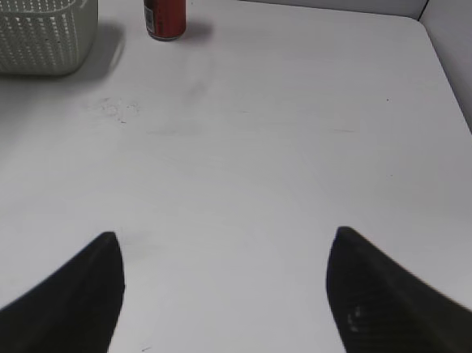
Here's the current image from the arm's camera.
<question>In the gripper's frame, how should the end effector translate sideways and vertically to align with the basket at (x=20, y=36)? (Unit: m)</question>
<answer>Go 0.21 m to the left and 0.04 m up.</answer>
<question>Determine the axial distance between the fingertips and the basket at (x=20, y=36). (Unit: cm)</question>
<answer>About 35 cm.</answer>
